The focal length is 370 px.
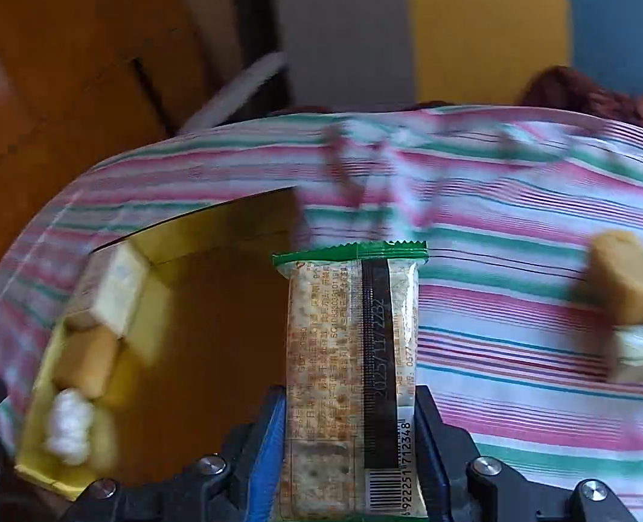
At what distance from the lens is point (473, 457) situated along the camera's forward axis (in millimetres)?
76

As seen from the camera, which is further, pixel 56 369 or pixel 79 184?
pixel 79 184

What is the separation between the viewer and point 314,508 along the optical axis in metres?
0.09

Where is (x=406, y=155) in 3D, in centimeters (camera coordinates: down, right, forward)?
(-12.3, 9.6, 40.8)

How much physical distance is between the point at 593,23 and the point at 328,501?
0.98m

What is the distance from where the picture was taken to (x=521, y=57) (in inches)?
27.19

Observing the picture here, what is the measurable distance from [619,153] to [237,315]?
44.4 centimetres

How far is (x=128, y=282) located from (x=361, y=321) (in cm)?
34.5

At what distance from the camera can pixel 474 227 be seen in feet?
1.04

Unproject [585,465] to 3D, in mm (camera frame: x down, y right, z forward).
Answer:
(127, 167, 163)

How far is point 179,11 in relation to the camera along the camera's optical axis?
3.691 feet

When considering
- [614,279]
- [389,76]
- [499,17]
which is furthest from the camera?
[389,76]

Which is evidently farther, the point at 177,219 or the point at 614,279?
the point at 177,219

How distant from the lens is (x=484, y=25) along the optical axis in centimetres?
68.2

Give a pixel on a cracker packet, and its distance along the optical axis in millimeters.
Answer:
[350,375], 109 millimeters

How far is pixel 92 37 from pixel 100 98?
21.7 centimetres

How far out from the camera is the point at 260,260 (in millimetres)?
362

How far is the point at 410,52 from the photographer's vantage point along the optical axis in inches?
31.92
